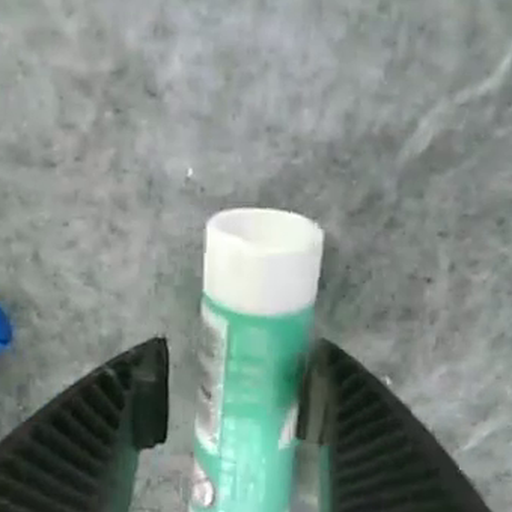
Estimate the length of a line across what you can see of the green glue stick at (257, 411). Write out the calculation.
True span ≈ 1.8 cm
Edges: (196, 408), (297, 414)
Apparent span = √((297 - 196)² + (414 - 408)²) = 101 px
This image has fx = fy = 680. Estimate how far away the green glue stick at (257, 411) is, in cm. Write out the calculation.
Distance from the camera = focal length · true span / apparent span = 680 · 1.8 / 101 = 12.1 cm
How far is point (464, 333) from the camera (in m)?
0.134
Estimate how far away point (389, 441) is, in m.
0.103
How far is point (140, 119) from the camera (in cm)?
12.0
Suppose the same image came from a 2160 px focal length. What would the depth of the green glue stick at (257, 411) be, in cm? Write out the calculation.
Distance from the camera = focal length · true span / apparent span = 2160 · 1.8 / 101 = 38.5 cm
